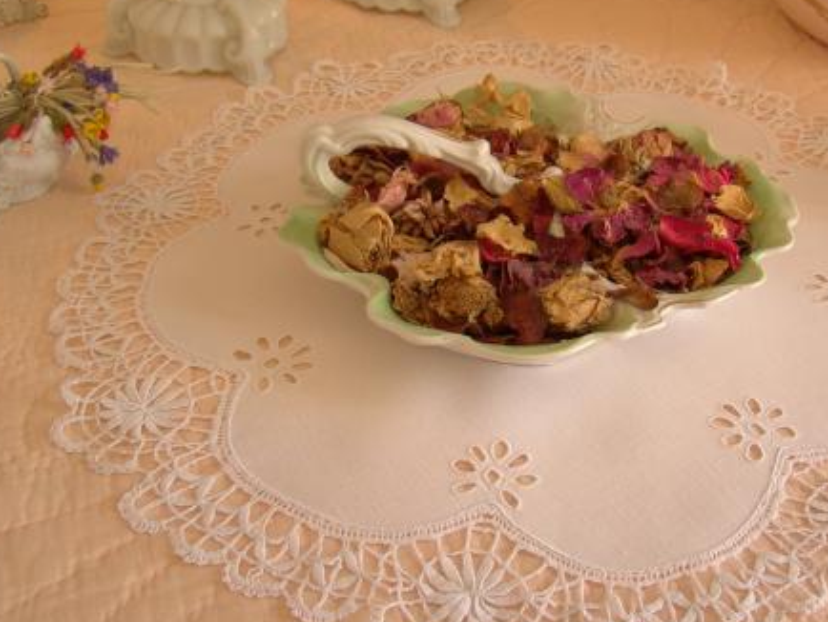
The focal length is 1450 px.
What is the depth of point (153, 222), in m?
0.790
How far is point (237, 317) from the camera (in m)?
0.725
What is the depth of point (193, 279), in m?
0.750
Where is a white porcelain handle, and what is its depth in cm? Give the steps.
Pixel: (401, 140)
Opposite edges: (304, 144), (517, 178)
Span in the image = sqrt((517 - 304)^2 + (178 - 144)^2) = 216 px
Real span: about 10.6 cm
Depth = focal length * real span / span in the image = 1450 * 10.6 / 216 = 71.2 cm
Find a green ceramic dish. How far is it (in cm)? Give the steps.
Pixel: (622, 313)
Opposite edges: (313, 271), (794, 222)
Span in the image = sqrt((794 - 313)^2 + (271 - 222)^2) = 483 px
Real span: about 23.6 cm
Depth = focal length * real span / span in the image = 1450 * 23.6 / 483 = 70.8 cm
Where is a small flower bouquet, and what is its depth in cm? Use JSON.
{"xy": [62, 105], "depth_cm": 78.9}
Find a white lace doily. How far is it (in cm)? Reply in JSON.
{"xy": [563, 447], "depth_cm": 66.2}
